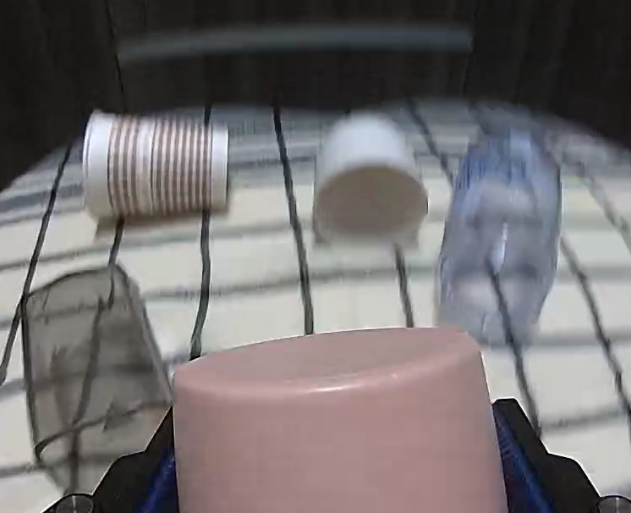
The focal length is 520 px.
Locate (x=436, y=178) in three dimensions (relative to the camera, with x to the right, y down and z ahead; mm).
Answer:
(91, -60, 385)

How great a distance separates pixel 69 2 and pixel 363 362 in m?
0.836

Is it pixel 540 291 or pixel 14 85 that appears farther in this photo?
pixel 14 85

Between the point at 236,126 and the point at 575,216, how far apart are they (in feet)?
0.952

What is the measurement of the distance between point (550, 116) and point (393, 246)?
0.765 m

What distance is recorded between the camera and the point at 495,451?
0.085 metres

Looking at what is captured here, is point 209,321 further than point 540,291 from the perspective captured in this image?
Yes

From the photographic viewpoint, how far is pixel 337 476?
0.069m

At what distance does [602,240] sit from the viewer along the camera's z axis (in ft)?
1.111

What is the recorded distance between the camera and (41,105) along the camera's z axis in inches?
31.42

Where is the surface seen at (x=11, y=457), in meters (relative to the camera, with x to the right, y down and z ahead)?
(-0.156, 0.100, 0.217)

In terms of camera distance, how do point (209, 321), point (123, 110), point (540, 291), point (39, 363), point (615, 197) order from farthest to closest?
1. point (123, 110)
2. point (615, 197)
3. point (209, 321)
4. point (540, 291)
5. point (39, 363)

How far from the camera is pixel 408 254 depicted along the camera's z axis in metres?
0.325

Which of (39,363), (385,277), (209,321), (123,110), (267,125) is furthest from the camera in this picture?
(123,110)

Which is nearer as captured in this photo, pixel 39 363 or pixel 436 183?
pixel 39 363

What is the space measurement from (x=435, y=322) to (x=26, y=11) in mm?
792

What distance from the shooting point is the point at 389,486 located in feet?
0.227

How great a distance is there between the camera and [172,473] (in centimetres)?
9.1

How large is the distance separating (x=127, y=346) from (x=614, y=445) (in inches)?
9.54

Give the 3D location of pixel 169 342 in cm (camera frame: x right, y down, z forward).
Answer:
(-8.0, 4.6, 27.5)

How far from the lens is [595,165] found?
40.9 cm

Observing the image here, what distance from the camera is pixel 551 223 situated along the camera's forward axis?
264 millimetres

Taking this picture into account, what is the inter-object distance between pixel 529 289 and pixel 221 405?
22.0 centimetres
